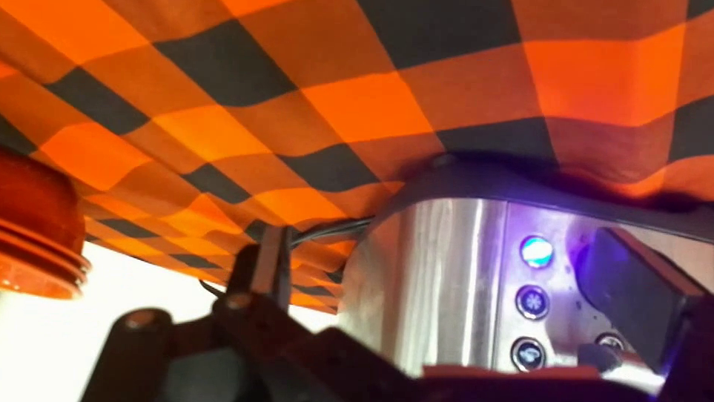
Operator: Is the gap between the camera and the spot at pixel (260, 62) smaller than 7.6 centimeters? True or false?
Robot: false
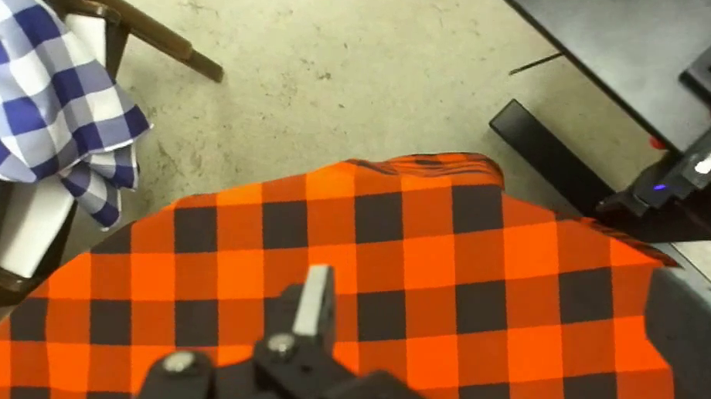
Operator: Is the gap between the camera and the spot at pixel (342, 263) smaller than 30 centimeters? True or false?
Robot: false
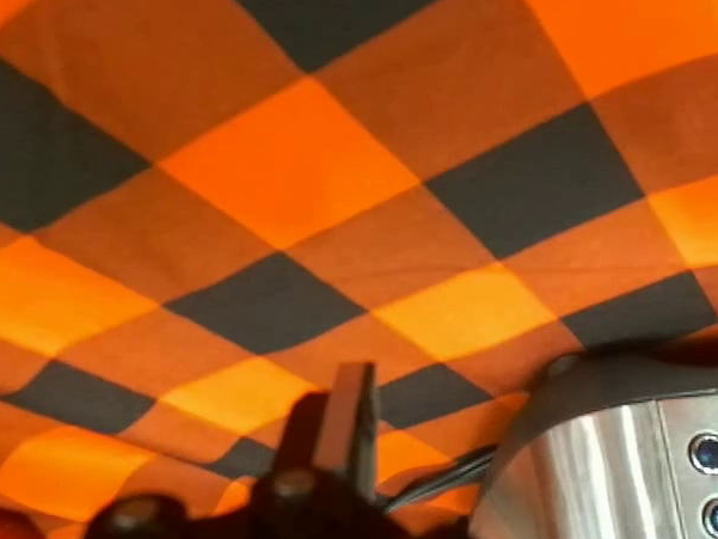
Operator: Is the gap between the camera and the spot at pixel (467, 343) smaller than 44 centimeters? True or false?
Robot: true
